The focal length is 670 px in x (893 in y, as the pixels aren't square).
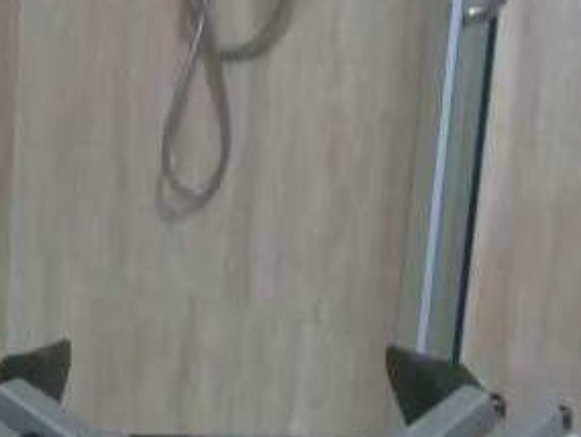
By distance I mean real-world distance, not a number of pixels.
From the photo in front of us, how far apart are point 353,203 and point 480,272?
0.213 meters

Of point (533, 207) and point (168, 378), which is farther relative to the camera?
point (168, 378)

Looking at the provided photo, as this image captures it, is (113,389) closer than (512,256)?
No

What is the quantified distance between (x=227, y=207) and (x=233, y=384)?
0.241 m

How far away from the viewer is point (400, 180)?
114.0 cm

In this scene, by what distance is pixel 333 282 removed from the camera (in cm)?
117.1

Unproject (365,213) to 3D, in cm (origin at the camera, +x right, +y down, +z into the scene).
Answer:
(12.2, -0.9, 115.2)

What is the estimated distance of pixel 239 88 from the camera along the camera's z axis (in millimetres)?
1163

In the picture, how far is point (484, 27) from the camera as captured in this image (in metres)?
0.720

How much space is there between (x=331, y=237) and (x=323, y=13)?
0.286 meters

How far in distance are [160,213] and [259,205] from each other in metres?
0.188

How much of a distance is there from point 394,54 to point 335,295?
32.0 centimetres

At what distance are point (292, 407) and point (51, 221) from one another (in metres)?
0.521

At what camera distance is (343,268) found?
1.166 metres

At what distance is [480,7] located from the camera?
0.713 m

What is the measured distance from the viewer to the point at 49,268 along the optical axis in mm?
1255

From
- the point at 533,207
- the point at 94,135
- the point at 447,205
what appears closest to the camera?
the point at 447,205

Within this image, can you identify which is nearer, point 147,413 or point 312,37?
point 312,37

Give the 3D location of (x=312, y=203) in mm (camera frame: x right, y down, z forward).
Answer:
(34, -22, 1163)

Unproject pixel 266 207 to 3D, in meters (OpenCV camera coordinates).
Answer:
(-0.046, -0.016, 1.176)

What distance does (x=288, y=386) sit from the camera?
1.202 metres

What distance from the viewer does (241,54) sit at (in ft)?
3.793

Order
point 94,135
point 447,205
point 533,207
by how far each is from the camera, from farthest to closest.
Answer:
point 94,135 → point 533,207 → point 447,205
